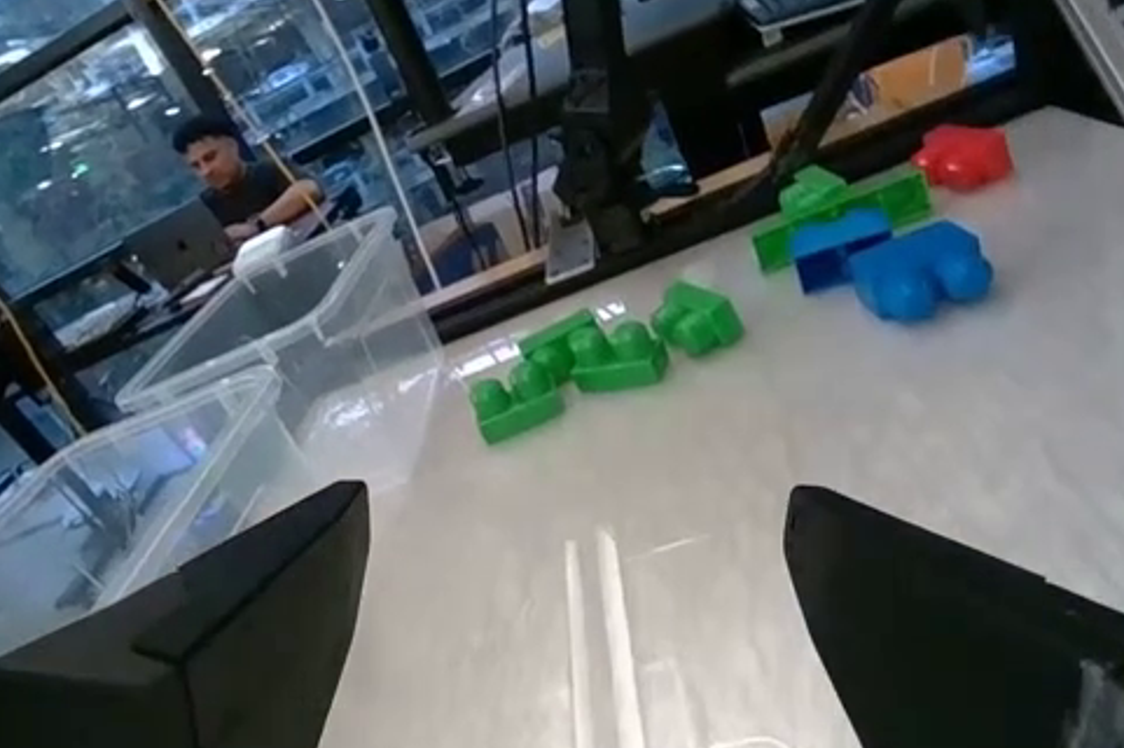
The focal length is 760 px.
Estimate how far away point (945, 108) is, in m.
0.65
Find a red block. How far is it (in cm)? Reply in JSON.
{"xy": [961, 157], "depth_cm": 53.4}
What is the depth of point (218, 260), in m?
2.50
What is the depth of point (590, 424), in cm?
51.3
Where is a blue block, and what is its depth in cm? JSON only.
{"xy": [826, 241], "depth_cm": 50.9}
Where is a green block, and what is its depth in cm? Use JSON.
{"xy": [625, 358], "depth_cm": 52.6}
